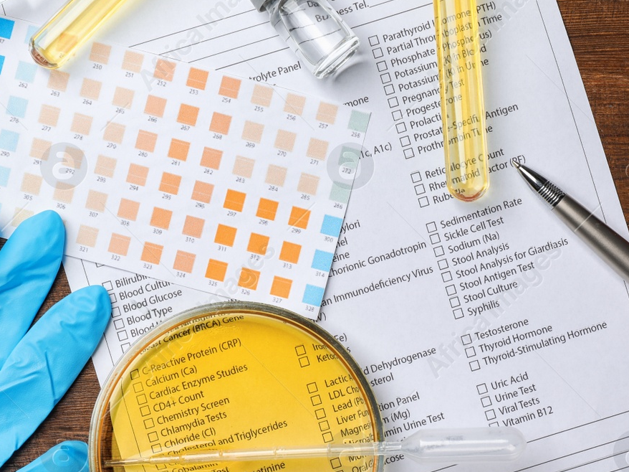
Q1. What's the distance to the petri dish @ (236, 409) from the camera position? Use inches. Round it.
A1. 11 in.

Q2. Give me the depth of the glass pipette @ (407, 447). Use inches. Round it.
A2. 12 in.

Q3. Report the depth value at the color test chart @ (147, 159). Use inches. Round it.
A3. 12 in.

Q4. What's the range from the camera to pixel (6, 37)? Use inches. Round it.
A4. 12 in.

